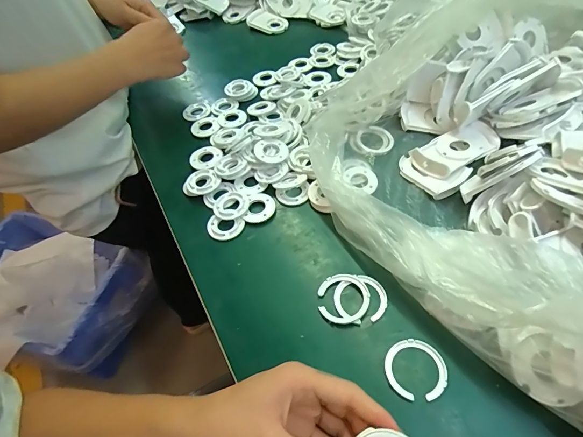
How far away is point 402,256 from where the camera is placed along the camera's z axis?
0.331 metres

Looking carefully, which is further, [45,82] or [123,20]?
[123,20]

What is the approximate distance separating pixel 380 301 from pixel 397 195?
0.482 feet

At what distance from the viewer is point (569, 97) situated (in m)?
0.398

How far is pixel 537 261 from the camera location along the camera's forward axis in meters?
0.298

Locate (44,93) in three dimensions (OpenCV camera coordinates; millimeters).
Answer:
(-258, -130, 374)

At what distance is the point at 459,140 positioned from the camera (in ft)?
1.520

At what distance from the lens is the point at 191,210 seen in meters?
0.460

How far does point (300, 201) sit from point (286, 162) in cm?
5.8

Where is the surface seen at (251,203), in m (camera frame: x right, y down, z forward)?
(-0.049, -0.019, 0.447)

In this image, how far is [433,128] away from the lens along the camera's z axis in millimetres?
492

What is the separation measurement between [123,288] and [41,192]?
705mm

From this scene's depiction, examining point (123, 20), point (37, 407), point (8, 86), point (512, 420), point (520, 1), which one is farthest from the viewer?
point (123, 20)

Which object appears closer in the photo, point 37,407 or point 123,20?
point 37,407

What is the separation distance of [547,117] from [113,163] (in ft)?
1.873

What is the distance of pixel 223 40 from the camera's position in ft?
2.485

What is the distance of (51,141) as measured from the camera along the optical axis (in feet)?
1.511

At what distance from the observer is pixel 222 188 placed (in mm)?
466

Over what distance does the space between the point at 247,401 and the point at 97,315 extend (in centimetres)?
100.3

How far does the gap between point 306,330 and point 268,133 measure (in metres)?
0.266

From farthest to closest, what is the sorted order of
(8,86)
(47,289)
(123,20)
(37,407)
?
(47,289) > (123,20) > (8,86) > (37,407)

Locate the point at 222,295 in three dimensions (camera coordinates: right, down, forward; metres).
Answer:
(-0.072, 0.081, 0.377)

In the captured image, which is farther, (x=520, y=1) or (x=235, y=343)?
(x=520, y=1)
